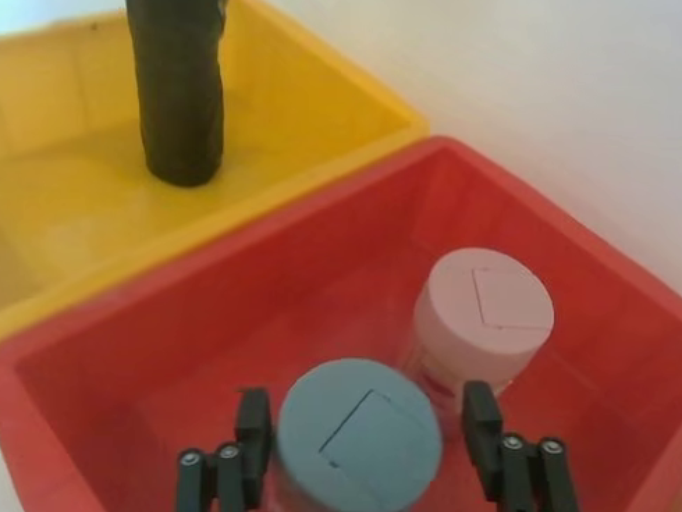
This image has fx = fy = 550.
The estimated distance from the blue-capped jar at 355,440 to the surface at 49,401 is 124 millimeters.
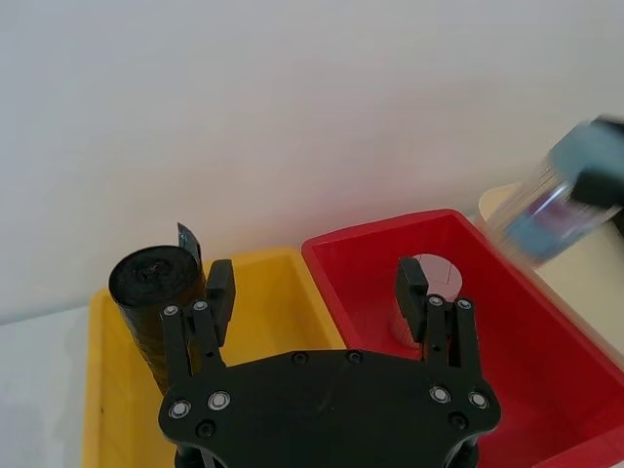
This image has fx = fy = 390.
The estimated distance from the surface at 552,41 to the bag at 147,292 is 469 millimeters.
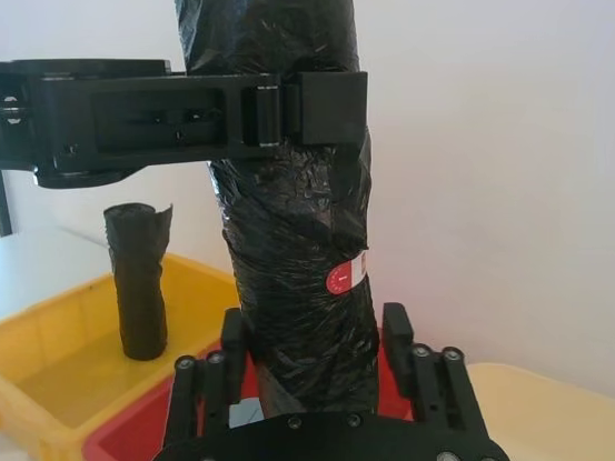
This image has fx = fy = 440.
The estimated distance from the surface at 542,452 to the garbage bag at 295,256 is 358 millimeters.
